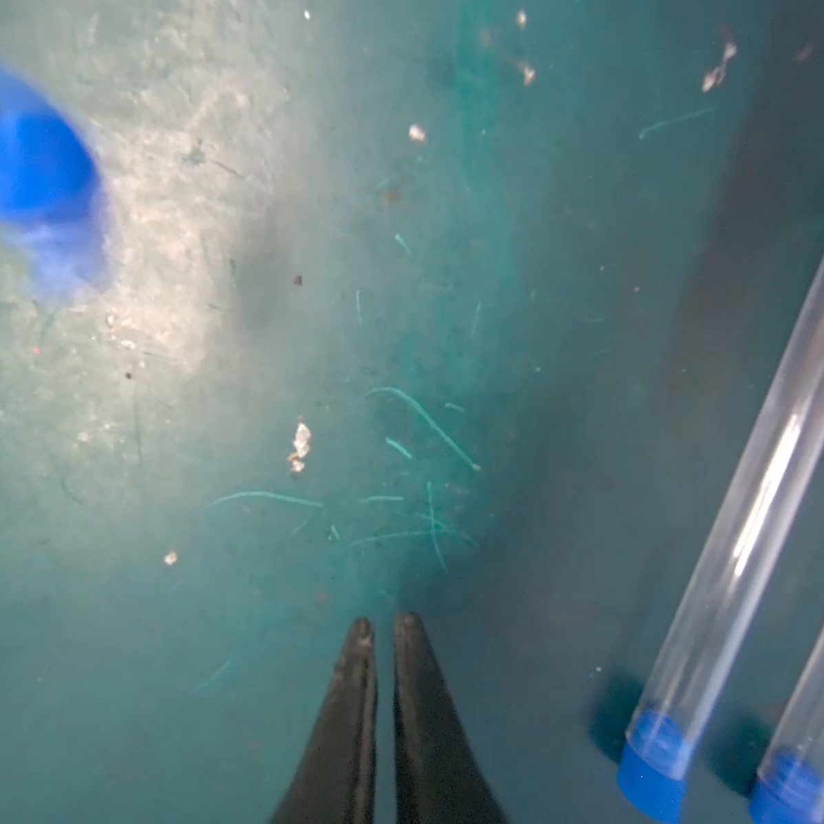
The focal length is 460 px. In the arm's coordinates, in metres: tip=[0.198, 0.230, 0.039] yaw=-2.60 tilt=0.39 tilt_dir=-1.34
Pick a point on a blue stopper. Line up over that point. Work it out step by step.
Blue stopper: pixel (788, 787)
Going straight down, the gripper lands at: (363, 578)
Offset right in the picture ≈ 0.127 m
Offset up in the picture ≈ -0.066 m
Picture right, in the arm's axes = (cos(yaw), sin(yaw)) = (cos(-2.60), sin(-2.60)) = (-0.857, -0.516)
Picture up, in the arm's axes = (-sin(yaw), cos(yaw)) = (0.516, -0.857)
Move = offset right × picture right + offset up × picture up = 0.127 × (-0.857, -0.516) + (-0.066) × (0.516, -0.857) = (-0.143, -0.009) m
New position = tip + move = (0.198, 0.230) + (-0.143, -0.009) = (0.055, 0.221) m
Distance to move = √((-0.143)² + (-0.009)²) = 0.143 m
Lined up to begin with (within 0.02 m)? 0.143 ≥ 0.02, so no
